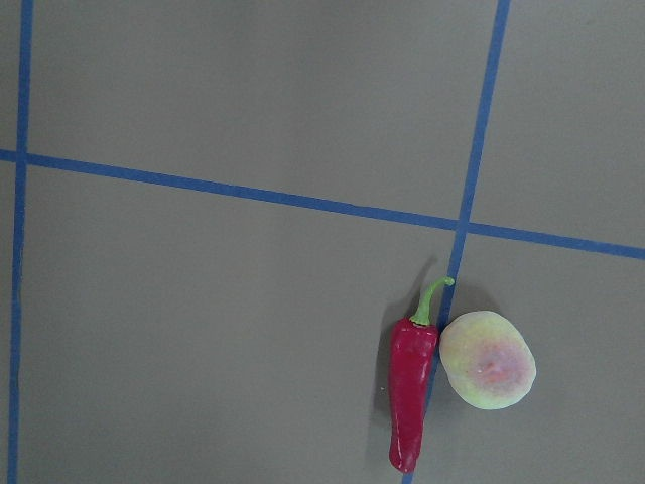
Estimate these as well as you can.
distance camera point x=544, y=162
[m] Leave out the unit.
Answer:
0.411
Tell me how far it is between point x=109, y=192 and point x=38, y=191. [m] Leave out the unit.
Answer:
0.065
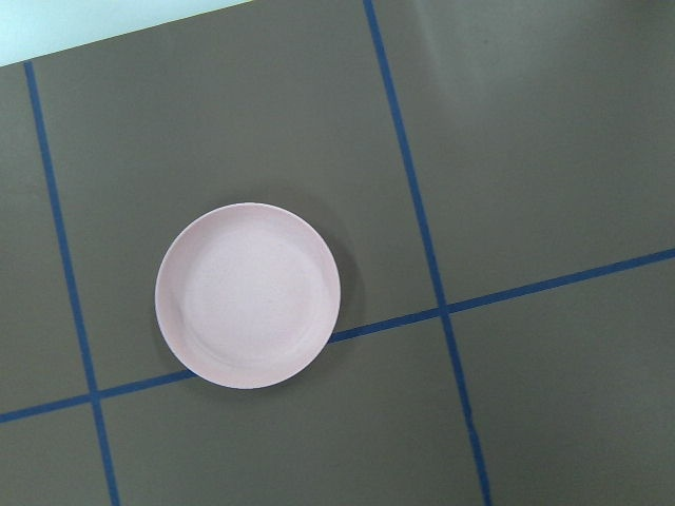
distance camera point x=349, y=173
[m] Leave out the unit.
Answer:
0.558
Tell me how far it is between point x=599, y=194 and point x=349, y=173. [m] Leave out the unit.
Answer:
0.282
